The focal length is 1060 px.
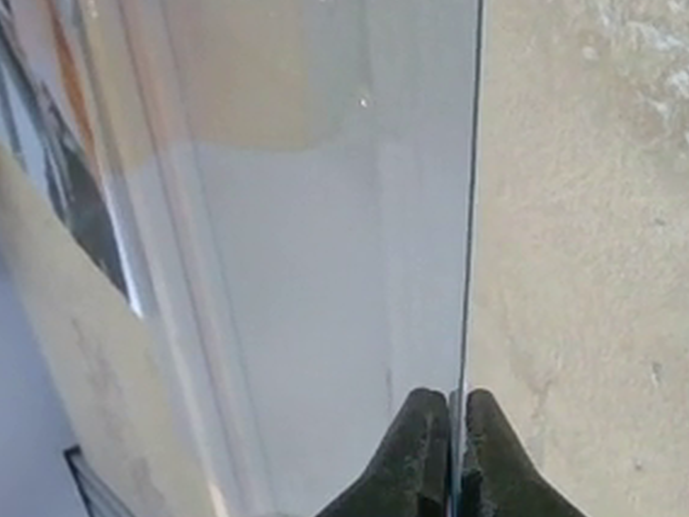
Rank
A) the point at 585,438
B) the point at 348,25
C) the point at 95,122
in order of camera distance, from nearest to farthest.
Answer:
the point at 585,438
the point at 348,25
the point at 95,122

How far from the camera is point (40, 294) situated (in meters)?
0.767

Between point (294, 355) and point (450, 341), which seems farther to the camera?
point (294, 355)

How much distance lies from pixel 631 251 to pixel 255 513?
0.969 ft

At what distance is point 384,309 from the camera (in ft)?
0.938

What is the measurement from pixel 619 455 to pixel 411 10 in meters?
0.102

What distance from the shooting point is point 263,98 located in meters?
0.301

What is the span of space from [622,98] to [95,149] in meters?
0.317

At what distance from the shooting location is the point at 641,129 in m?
0.173

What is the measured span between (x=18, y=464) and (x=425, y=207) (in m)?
0.743

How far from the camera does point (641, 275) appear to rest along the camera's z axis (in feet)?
0.613

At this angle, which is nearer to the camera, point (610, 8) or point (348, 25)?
point (610, 8)

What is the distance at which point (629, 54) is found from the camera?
0.169 metres

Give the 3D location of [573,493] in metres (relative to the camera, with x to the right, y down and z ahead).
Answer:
(0.052, 0.054, 0.235)

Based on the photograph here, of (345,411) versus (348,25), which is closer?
(348,25)

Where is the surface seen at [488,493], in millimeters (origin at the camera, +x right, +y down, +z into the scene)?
(14, 22, 98)

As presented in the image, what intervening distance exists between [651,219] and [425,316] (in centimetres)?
9.8

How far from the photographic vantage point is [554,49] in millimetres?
185

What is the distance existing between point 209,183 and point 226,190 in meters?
0.015

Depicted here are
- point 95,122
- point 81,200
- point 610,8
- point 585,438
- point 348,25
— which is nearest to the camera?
point 610,8

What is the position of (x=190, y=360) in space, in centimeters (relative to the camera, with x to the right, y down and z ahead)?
(-5.7, 3.9, 40.9)

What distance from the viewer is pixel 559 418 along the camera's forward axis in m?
0.228

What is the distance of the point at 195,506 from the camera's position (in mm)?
594
